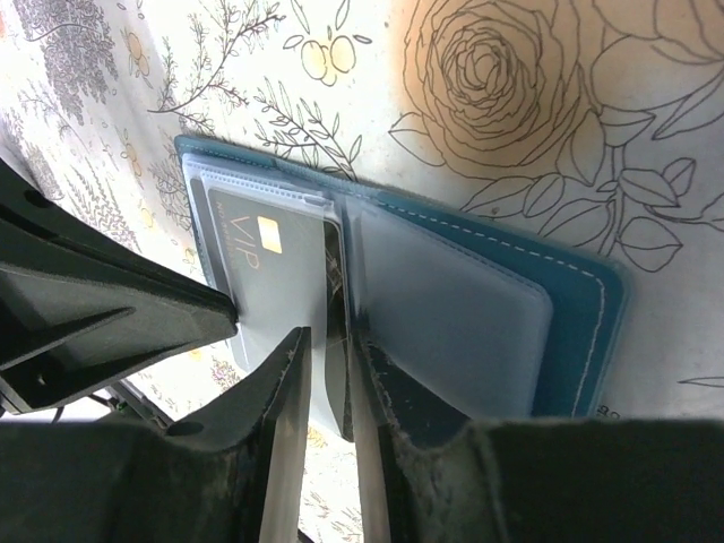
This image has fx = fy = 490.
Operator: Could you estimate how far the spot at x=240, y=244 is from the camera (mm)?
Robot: 163
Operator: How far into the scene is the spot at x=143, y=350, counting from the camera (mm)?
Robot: 176
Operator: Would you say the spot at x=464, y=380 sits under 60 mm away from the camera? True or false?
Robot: false
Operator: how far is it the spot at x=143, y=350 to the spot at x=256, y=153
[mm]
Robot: 84
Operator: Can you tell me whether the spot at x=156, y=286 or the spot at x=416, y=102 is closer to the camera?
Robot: spot at x=416, y=102
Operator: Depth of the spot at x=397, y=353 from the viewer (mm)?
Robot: 135
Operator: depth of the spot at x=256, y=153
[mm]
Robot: 155
